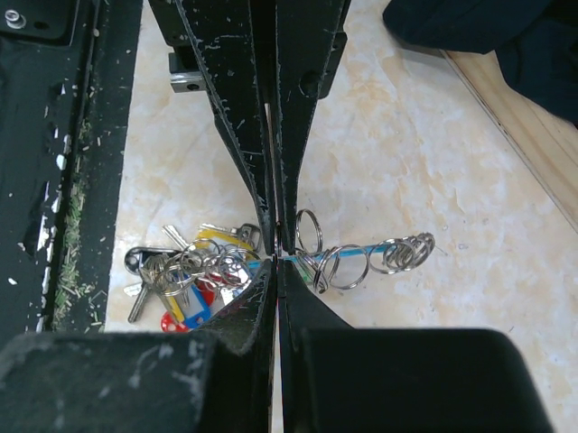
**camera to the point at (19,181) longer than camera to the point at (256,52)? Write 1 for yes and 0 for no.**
1

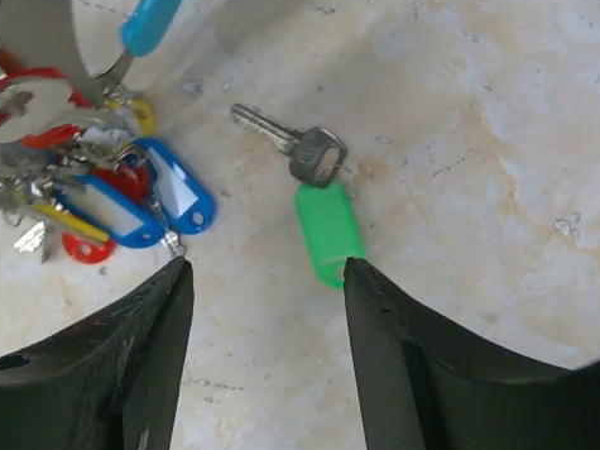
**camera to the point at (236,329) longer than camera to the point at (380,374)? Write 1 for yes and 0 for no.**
1

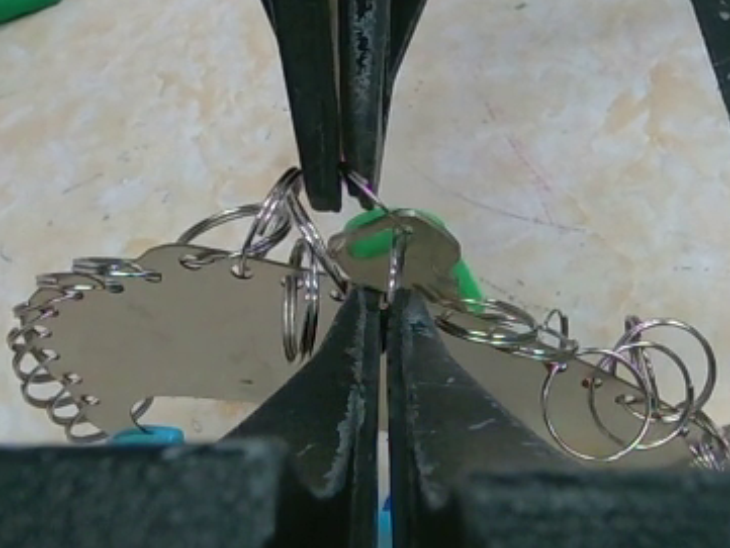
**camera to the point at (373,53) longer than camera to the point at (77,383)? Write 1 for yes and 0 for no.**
0

